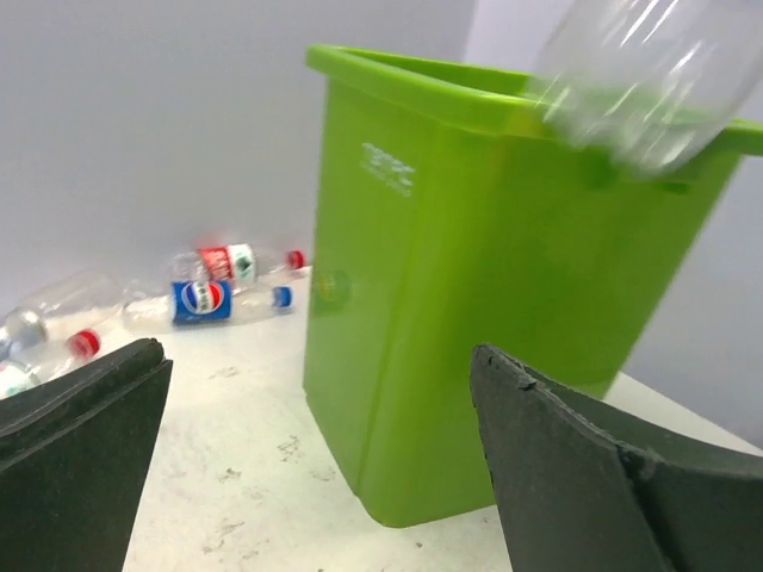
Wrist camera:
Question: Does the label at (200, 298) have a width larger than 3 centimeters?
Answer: yes

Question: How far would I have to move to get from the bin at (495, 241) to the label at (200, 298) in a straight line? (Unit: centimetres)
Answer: The distance is about 46.4 centimeters.

